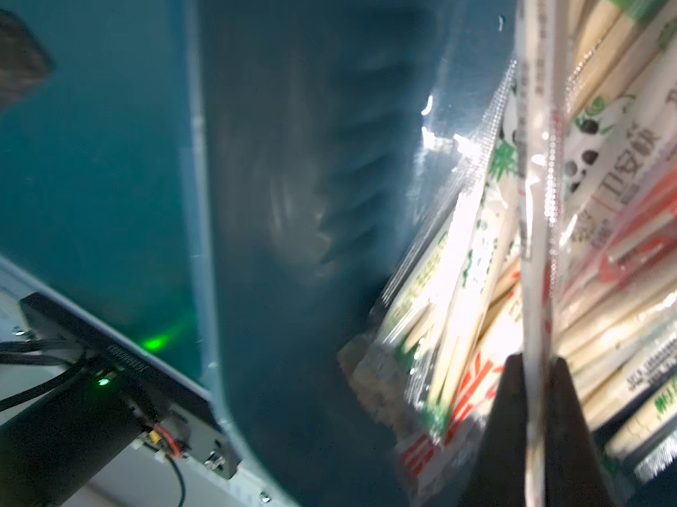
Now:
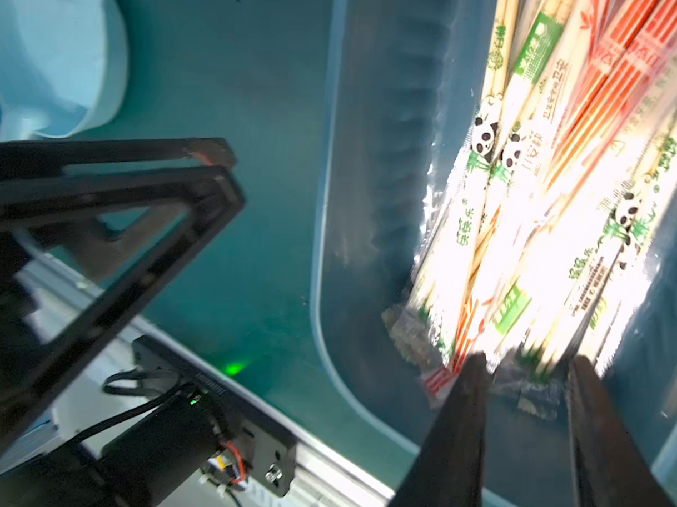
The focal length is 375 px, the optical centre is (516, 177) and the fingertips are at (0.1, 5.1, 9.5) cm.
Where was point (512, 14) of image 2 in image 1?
out of view
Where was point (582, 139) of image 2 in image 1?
out of view
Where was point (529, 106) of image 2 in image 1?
[624, 68]
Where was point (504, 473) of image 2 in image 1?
out of view
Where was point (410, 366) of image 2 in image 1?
[379, 429]
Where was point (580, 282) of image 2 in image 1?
[652, 351]
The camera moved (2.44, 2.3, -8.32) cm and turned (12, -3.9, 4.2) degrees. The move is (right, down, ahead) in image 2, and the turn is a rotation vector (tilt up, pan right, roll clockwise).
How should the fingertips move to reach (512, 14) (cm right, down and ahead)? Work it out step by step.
In image 1: out of view, so can't triangulate
Depth ≈ 16.4 cm
Right of the camera ≈ -0.2 cm
Down from the camera ≈ -6.6 cm
From the fingertips = (right, down, depth) - fingertips = (-0.2, -6.6, 16.4) - (0.1, 5.1, 9.5) = (-0.3, -11.7, 6.9) cm
Between the fingers? no
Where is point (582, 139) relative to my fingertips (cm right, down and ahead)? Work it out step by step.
In image 1: out of view, so can't triangulate
Depth ≈ 16.1 cm
Right of the camera = (x - centre x) · depth / focal length = (582 - 516) · 16.1 / 375 = 2.8 cm
Down from the camera = (y - centre y) · depth / focal length = (139 - 177) · 16.1 / 375 = -1.6 cm
From the fingertips = (right, down, depth) - fingertips = (2.8, -1.6, 16.1) - (0.1, 5.1, 9.5) = (2.7, -6.7, 6.6) cm
Between the fingers? no
